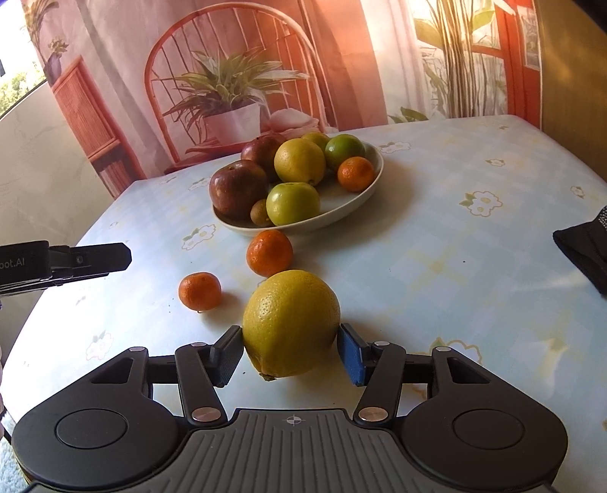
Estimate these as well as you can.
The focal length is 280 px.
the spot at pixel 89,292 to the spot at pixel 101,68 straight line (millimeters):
596
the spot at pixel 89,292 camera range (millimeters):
325
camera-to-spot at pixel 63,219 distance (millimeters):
854
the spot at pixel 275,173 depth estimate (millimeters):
336
